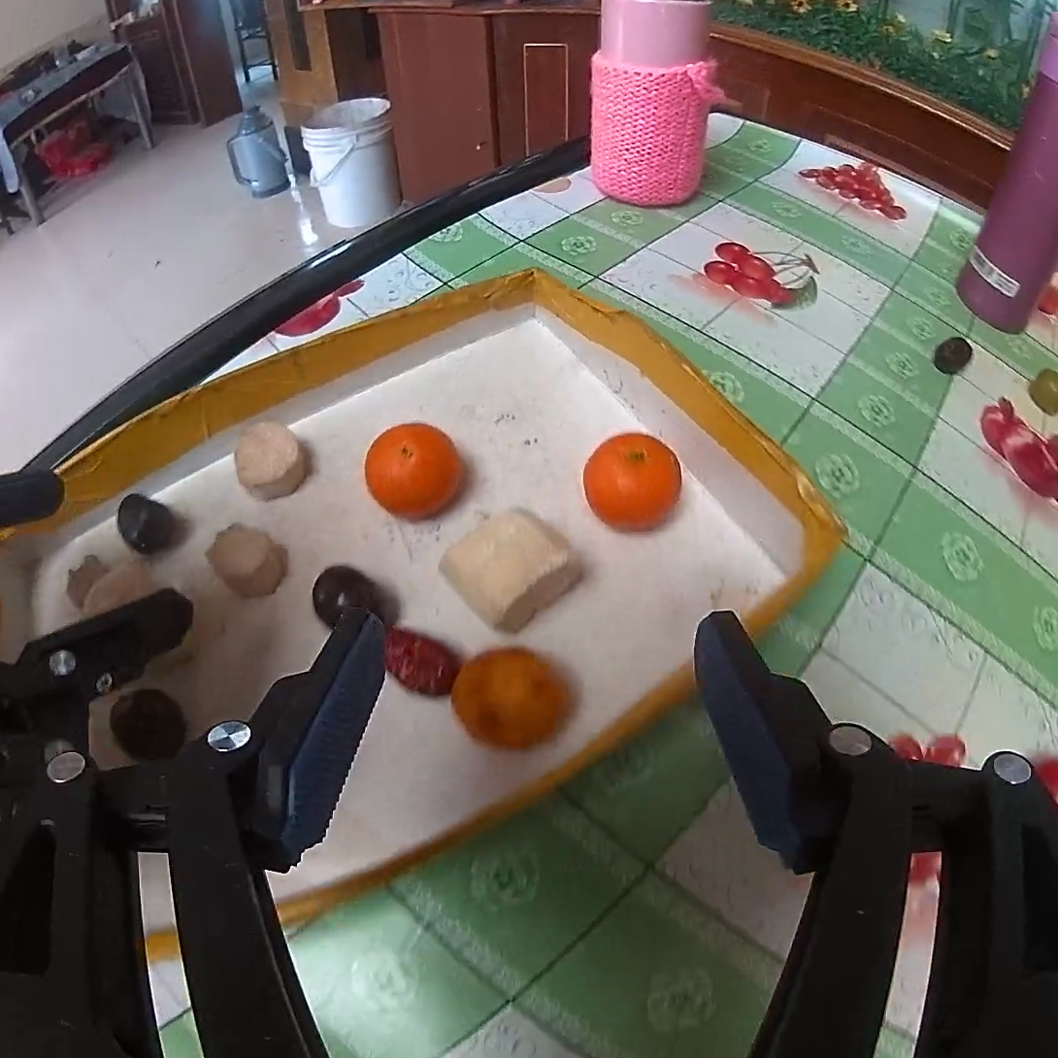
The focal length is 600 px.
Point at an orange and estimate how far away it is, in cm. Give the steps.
Location: (411, 462)
Endpoints: (380, 436), (448, 504)
Size in the image = sqrt((448 - 380)^2 + (504 - 436)^2) = 96 px
True size ≈ 3.5 cm
Depth = focal length * true size / size in the image = 600 * 3.5 / 96 = 21.9 cm
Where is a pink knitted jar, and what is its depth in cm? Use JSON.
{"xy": [647, 112], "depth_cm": 31.3}
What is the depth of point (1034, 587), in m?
0.193
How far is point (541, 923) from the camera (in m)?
0.137
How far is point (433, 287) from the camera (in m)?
0.317
